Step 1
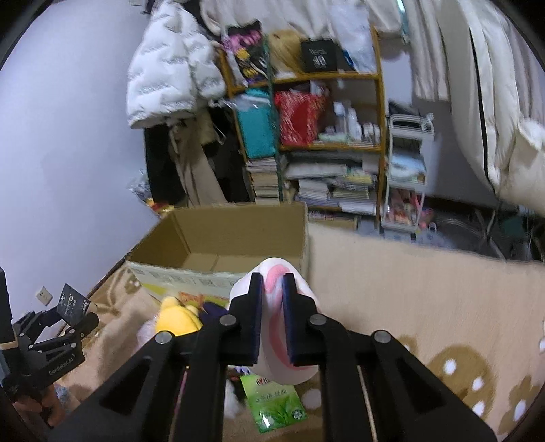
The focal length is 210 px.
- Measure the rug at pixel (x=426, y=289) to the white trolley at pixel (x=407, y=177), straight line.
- 26.3 in
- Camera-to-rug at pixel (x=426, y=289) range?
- 10.4 in
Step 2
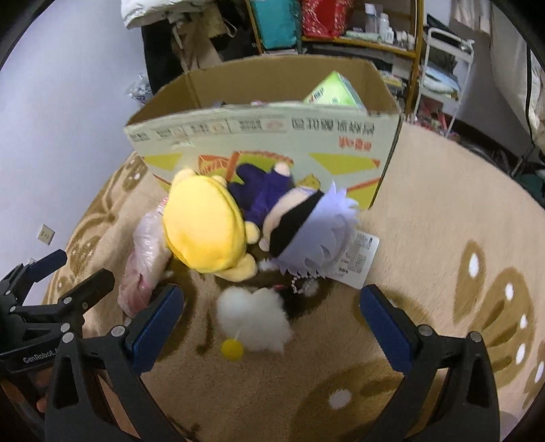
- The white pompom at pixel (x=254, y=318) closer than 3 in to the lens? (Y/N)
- N
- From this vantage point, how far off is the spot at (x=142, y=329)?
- 2.5 in
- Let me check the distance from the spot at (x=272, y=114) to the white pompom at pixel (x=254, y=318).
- 5.4 in
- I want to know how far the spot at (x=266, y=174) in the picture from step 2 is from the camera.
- 6.5 in
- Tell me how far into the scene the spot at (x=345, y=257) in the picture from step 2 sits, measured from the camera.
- 6.9 in
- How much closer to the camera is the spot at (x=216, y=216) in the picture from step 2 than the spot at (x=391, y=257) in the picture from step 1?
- 7.0 in
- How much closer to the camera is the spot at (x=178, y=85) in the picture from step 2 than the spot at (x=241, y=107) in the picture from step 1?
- 23.7 in
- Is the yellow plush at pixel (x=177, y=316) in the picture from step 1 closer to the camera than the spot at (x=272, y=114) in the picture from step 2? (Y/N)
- N
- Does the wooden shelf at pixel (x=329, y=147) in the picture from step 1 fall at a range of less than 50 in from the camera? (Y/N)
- Y
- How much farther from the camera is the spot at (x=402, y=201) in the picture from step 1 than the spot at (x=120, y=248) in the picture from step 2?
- 29.5 in
